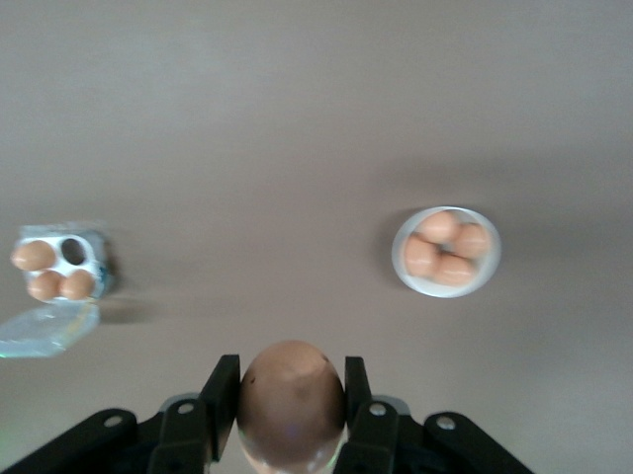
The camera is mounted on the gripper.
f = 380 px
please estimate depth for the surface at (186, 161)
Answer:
502 millimetres
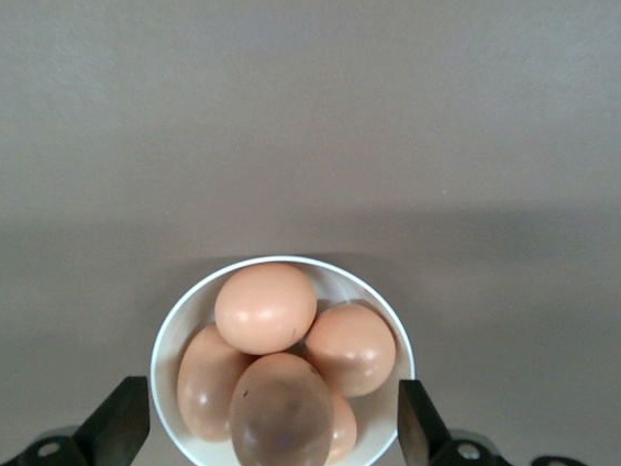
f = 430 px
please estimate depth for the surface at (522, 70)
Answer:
212 millimetres
